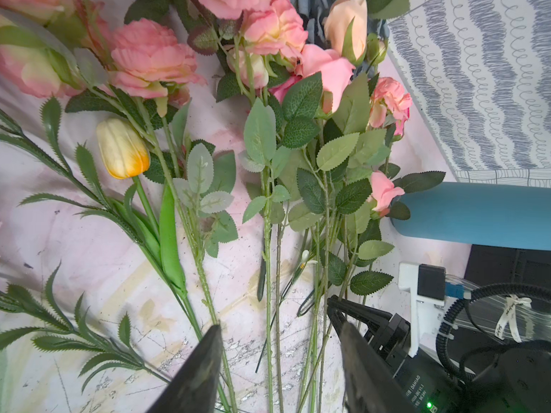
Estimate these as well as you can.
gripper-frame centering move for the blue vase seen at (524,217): Right by 30 centimetres / down by 6 centimetres
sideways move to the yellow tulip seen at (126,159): Left by 12 centimetres
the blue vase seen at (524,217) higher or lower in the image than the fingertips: Higher
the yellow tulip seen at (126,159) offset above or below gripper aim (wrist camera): Up by 3 centimetres
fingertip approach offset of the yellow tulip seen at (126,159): 12 centimetres
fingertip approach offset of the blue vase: 20 centimetres
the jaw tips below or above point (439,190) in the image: Below
